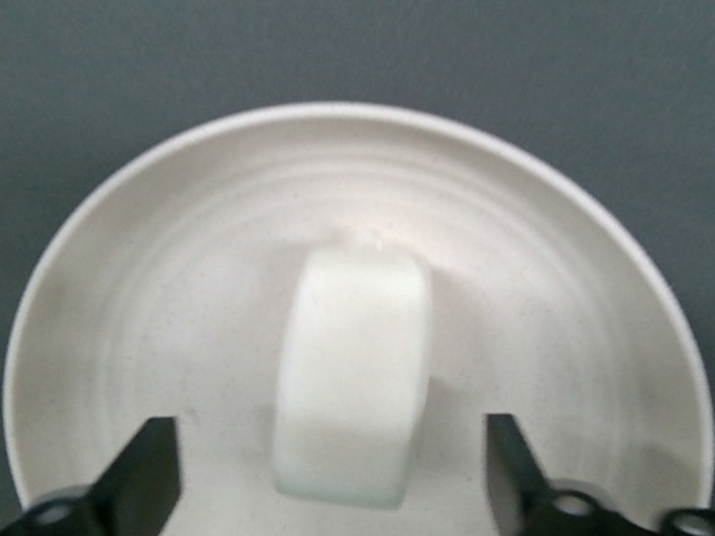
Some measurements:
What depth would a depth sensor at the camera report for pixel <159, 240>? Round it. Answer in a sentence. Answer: The camera sees pixel <159, 240> at a depth of 0.18 m.
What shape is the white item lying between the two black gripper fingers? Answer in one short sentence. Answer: It is a roughly rectangular block with rounded edges.
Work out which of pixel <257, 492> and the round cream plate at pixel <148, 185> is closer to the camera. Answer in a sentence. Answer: From the camera's viewpoint, the closer of pixel <257, 492> and the round cream plate at pixel <148, 185> is the round cream plate at pixel <148, 185>.
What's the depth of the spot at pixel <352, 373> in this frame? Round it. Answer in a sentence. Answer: In this image, the depth of the spot at pixel <352, 373> is roughly 0.16 m.
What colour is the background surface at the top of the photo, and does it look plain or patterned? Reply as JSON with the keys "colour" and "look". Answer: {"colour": "dark grey", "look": "plain"}
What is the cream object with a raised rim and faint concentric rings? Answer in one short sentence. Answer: It is a plate.
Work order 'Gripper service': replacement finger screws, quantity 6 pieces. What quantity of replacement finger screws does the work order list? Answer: 6 pieces
